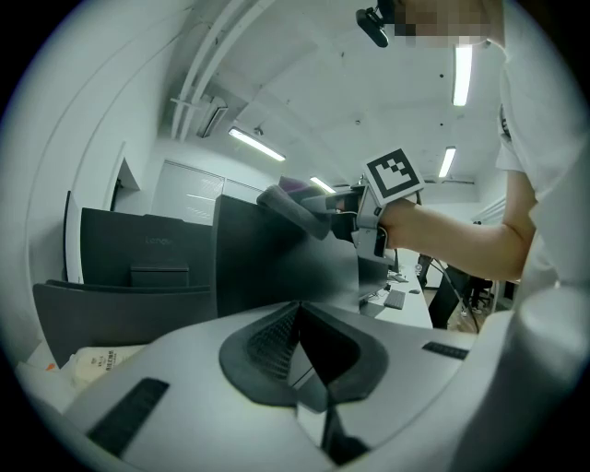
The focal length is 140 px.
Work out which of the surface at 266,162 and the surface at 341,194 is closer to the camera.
surface at 341,194

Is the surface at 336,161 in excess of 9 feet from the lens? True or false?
true

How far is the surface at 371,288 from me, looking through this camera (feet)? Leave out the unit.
2.5

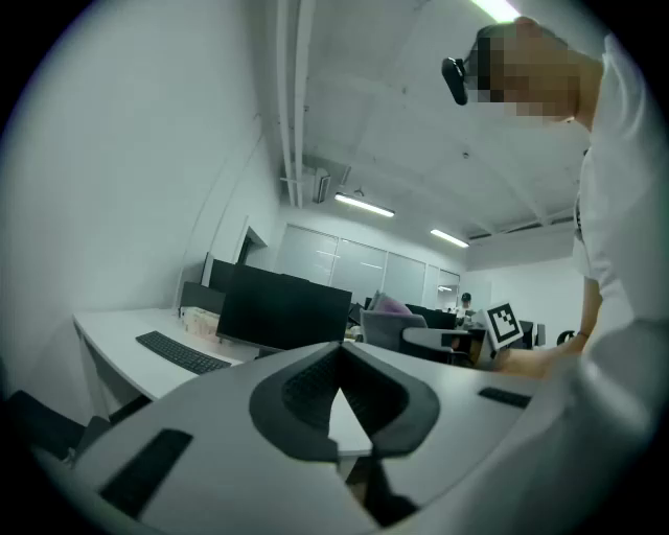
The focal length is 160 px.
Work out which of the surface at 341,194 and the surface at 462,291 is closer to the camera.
surface at 341,194

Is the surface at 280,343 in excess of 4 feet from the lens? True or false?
false

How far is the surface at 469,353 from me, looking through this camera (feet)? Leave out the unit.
0.6

